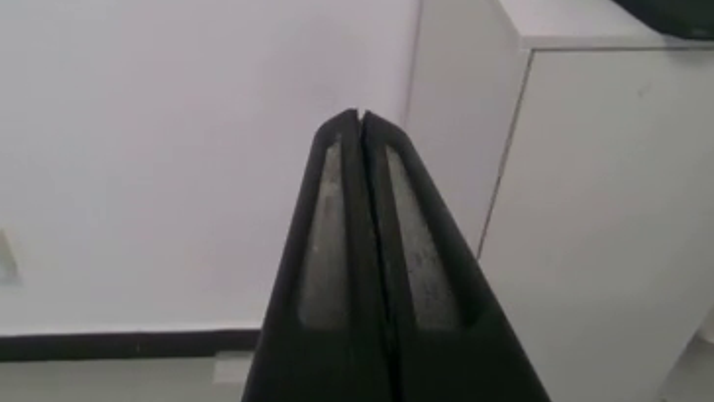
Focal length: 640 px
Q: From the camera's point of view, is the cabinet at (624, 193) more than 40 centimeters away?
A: yes
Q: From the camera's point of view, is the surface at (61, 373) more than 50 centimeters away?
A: yes
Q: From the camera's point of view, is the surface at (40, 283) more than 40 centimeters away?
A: yes
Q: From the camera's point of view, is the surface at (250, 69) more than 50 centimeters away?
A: yes
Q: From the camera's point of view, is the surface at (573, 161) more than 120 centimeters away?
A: no
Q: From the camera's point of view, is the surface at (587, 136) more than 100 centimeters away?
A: no
